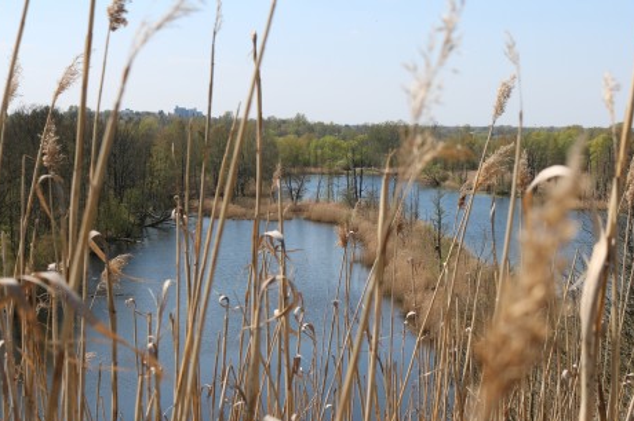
Teleop here, how wide is the reed seed head at pixel (528, 295) so I can set the jaws?
1.9 in
How long is the reed seed head at pixel (528, 295) please?
9.1 in
